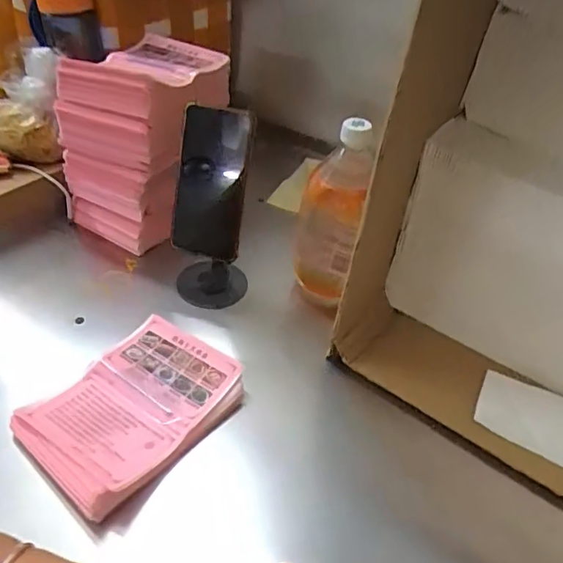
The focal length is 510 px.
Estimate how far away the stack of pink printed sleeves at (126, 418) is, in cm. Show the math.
Edge pixels: (51, 478), (214, 347)
Actual size ~ 19.1 cm
Apparent size = sqrt((214 - 51)**2 + (478 - 347)**2) = 209 px
Distance = focal length * actual size / apparent size = 510 * 19.1 / 209 = 46.6 cm
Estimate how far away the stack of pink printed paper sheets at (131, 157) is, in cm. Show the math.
Edge pixels: (145, 35), (144, 254)
Actual size ~ 28.0 cm
Apparent size = sqrt((145 - 144)**2 + (254 - 35)**2) = 219 px
Distance = focal length * actual size / apparent size = 510 * 28.0 / 219 = 65.2 cm
